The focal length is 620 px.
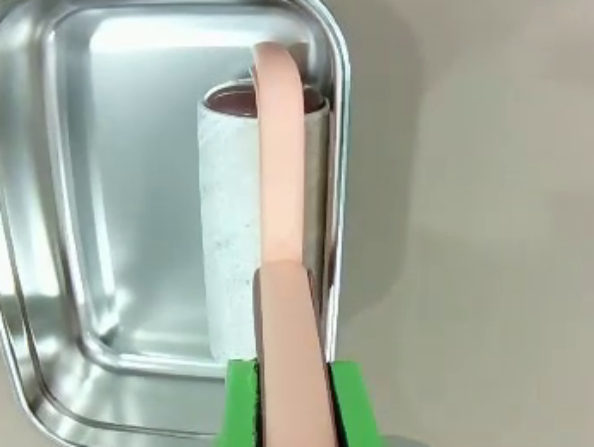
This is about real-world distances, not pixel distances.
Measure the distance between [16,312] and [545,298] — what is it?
0.722 feet

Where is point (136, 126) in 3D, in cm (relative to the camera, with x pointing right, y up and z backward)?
(-6.4, 3.9, -24.0)

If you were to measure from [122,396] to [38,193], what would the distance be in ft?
0.322

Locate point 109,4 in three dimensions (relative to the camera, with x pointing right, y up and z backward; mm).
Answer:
(-69, 81, -214)

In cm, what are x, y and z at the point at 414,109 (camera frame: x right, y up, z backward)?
(4.4, 4.3, -23.0)

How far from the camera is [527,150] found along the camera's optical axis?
23.1 cm

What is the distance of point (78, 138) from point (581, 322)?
23.2 centimetres

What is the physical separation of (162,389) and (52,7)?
16.9 centimetres

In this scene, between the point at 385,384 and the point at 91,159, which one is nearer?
the point at 91,159

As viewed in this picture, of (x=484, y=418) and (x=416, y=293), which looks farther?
(x=484, y=418)

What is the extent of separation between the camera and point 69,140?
9.55 inches

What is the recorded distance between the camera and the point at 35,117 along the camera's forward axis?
0.226 meters

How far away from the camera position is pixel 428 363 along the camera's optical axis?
274mm

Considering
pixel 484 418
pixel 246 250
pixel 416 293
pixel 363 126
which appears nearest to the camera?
pixel 246 250

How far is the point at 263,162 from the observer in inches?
6.68

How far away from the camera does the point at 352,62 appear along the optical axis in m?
0.225

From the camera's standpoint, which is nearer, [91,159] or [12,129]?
[12,129]

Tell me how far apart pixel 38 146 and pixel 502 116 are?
0.592ft

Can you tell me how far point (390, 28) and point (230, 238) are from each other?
9.5 cm

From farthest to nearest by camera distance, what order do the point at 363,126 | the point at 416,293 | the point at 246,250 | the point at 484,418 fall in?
the point at 484,418 → the point at 416,293 → the point at 363,126 → the point at 246,250

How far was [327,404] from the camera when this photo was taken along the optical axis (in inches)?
4.89

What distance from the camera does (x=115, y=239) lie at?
0.857ft

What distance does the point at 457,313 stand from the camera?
0.861ft
